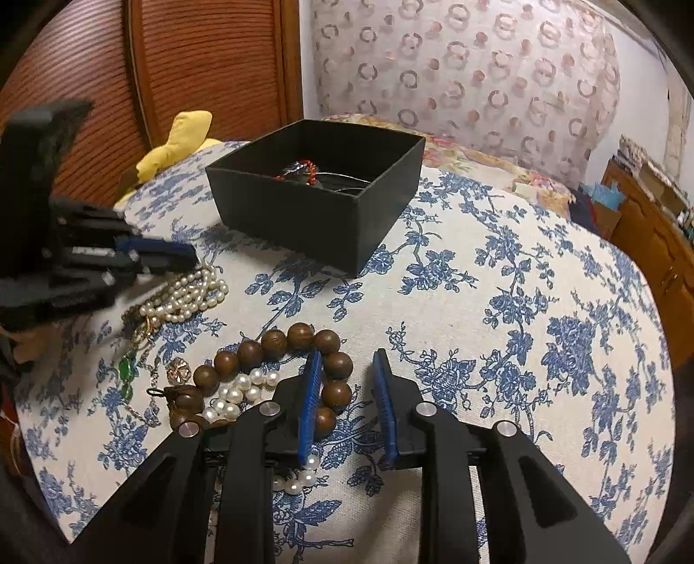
Input: The yellow plush toy at (x=182, y=134) vs the rose-gold charm at (x=178, y=369): is the first one farther from the camera? Yes or no?
Output: yes
Input: How far does the green pendant at (x=126, y=369) lie from the point of view of this shot (inches)?
Output: approximately 4.7 in
Input: From the yellow plush toy at (x=182, y=134), how far is the spot at pixel (x=260, y=432) (inches)?
Output: approximately 26.9 in
